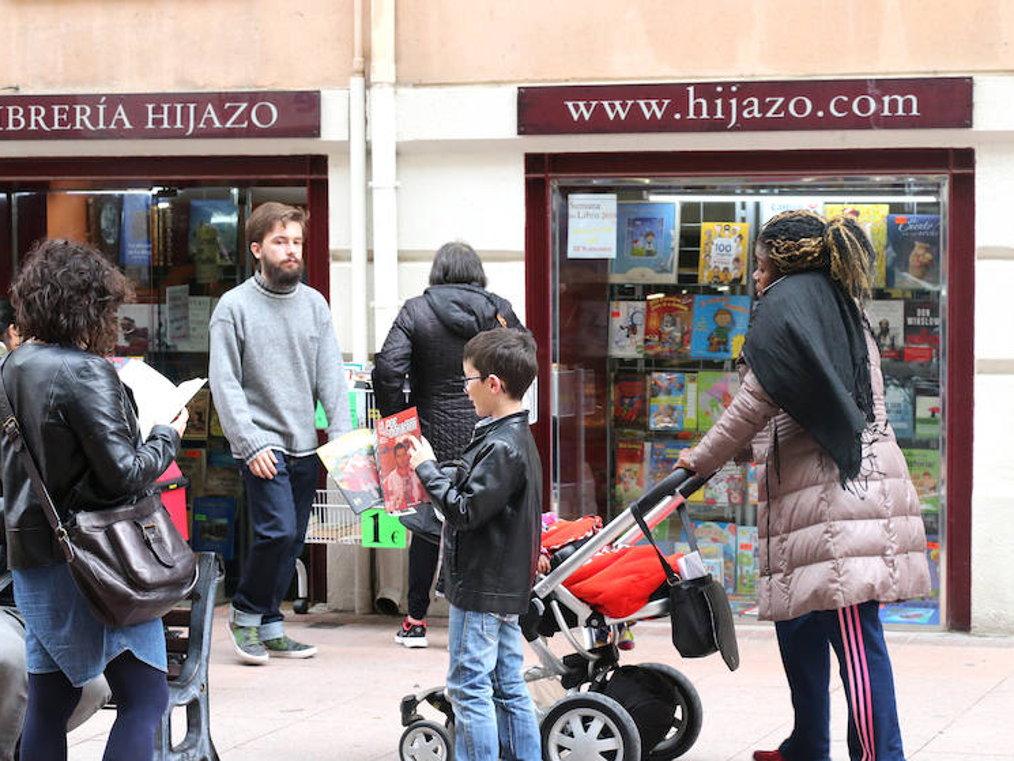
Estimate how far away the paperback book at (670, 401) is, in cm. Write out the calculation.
Opposite edges: (673, 372), (673, 431)
True size: about 31.0 cm
Size in the image = 431 - 372 = 59 px
Focal length: about 1750 px
Depth = focal length * true size / size in the image = 1750 * 31.0 / 59 = 919.5 cm
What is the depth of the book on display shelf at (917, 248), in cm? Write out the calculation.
Opposite edges: (913, 214), (913, 290)
True size: about 37.4 cm
Size in the image = 290 - 214 = 76 px
Depth = focal length * true size / size in the image = 1750 * 37.4 / 76 = 861.2 cm
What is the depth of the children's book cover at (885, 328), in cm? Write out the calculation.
Opposite edges: (885, 299), (885, 357)
True size: about 28.9 cm
Size in the image = 357 - 299 = 58 px
Depth = focal length * true size / size in the image = 1750 * 28.9 / 58 = 872.0 cm
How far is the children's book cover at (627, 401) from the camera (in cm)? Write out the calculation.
Opposite edges: (629, 373), (629, 427)
True size: about 27.9 cm
Size in the image = 427 - 373 = 54 px
Depth = focal length * true size / size in the image = 1750 * 27.9 / 54 = 904.2 cm
